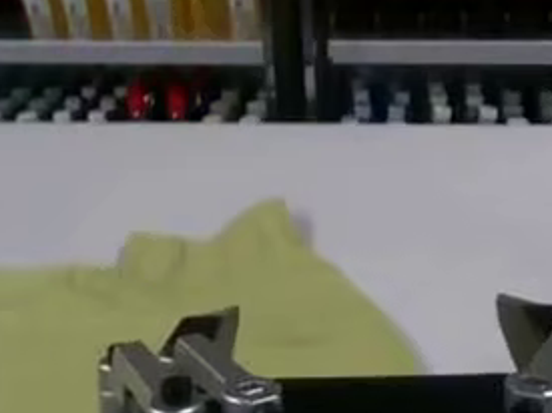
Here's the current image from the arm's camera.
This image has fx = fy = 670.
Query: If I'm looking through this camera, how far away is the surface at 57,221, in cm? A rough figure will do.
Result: 53
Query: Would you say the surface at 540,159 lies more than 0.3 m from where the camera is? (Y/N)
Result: Y
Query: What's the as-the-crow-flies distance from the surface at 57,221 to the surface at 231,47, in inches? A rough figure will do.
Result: 26
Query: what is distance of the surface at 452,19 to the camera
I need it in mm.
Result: 1069
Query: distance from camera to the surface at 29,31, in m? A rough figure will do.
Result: 1.22
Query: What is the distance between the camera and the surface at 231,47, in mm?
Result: 1118
